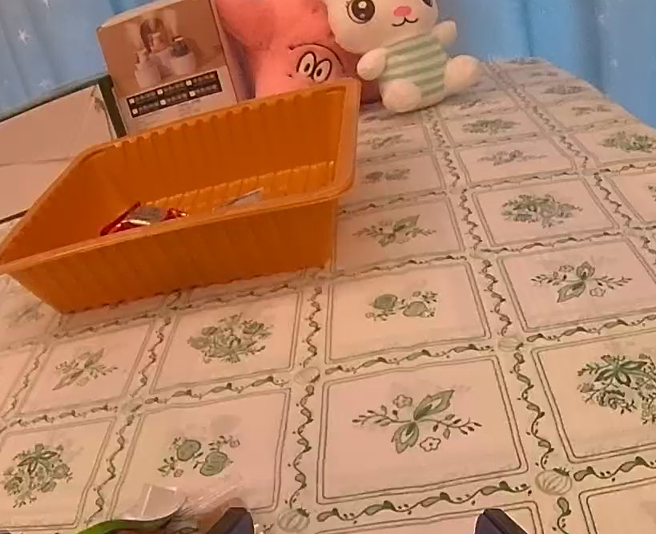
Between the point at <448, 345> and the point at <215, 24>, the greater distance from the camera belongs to the point at <215, 24>.
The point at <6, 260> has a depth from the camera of 40.3 centimeters.
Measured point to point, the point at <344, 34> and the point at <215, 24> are 13.9 centimeters apart.
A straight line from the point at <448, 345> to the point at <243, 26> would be 47.9 centimeters long.
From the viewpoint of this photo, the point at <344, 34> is 59.9 centimeters away.
